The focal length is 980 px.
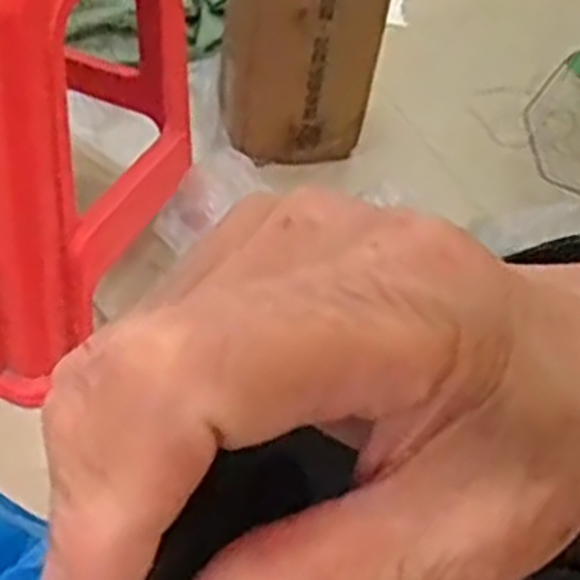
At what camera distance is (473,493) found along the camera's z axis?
0.155 metres

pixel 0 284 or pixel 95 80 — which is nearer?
pixel 0 284

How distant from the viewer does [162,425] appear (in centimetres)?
11.9

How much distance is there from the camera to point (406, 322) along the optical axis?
0.440 feet

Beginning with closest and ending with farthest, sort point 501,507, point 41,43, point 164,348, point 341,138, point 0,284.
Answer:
point 164,348 → point 501,507 → point 41,43 → point 0,284 → point 341,138

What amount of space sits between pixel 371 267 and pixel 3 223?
84.9 centimetres

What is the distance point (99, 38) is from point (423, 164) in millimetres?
547

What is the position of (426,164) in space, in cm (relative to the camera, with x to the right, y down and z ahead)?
(19.8, -18.4, 144.4)

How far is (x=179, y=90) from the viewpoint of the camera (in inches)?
42.45

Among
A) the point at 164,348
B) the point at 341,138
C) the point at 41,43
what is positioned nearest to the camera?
the point at 164,348

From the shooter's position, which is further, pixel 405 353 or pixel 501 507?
pixel 501 507

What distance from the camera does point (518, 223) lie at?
1130 mm

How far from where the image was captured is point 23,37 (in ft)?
2.714

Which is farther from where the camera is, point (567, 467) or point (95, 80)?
point (95, 80)

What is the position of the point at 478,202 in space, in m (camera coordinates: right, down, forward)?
(0.267, -0.126, 1.420)

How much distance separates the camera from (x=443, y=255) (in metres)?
0.140

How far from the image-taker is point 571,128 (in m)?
1.521

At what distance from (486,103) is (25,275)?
842 mm

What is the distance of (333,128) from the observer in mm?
1375

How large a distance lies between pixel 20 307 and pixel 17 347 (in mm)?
54

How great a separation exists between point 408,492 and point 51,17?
777mm

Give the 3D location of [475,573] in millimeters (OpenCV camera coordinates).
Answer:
(28, 43, 153)
